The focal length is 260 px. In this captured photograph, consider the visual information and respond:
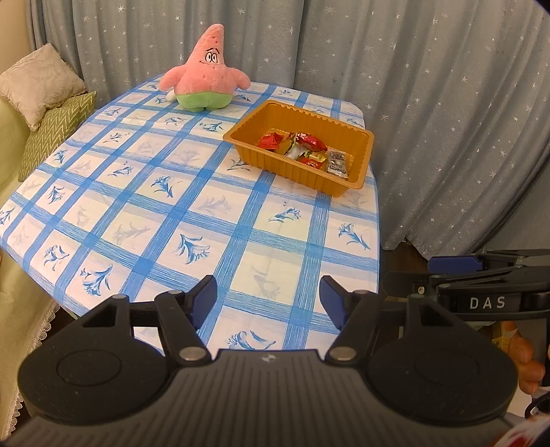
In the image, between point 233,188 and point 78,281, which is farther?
point 233,188

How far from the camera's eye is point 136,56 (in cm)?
88.9

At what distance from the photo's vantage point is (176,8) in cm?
69.6

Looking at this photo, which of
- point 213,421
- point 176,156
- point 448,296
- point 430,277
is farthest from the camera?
point 176,156

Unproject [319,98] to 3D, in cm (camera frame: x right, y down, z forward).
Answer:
(17.6, -41.4, 81.3)

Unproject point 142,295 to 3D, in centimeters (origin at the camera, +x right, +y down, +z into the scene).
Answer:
(-17.5, 10.8, 31.6)

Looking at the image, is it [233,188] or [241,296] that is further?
[233,188]

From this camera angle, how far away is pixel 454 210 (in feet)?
3.524

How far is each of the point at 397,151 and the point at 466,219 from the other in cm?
55.8

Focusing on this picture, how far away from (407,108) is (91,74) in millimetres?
1544

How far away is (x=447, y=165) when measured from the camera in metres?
0.879

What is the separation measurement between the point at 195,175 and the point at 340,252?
0.306 meters

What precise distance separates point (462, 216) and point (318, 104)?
96.0cm

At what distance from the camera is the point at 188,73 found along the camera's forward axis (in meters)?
0.561

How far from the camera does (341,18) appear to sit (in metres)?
0.664

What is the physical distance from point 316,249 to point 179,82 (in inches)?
21.11

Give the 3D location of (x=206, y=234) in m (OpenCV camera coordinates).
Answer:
(-0.098, 0.027, 0.398)

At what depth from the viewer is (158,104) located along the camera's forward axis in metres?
0.680

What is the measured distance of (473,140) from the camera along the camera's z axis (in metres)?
0.827

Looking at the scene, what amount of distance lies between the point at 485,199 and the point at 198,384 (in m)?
1.389

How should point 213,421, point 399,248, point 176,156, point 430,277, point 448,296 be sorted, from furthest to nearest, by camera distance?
point 399,248 → point 176,156 → point 430,277 → point 448,296 → point 213,421

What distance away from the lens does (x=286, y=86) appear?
2.798ft

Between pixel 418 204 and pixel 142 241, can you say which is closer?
pixel 142 241
